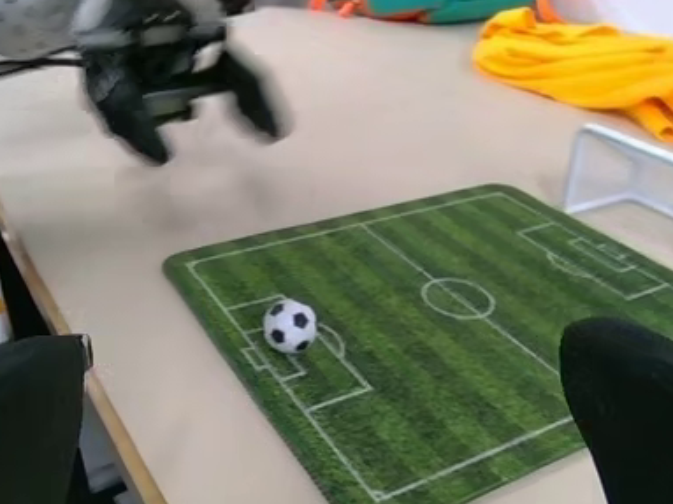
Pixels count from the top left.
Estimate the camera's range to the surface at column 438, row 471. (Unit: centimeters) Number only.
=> 23.9
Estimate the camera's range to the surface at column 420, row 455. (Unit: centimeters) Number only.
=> 24.6
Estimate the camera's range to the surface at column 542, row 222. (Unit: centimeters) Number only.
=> 42.2
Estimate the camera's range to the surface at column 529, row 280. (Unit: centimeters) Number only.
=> 36.2
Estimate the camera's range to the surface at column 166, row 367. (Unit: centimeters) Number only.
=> 28.4
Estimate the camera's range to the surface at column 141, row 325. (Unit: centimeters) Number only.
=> 30.9
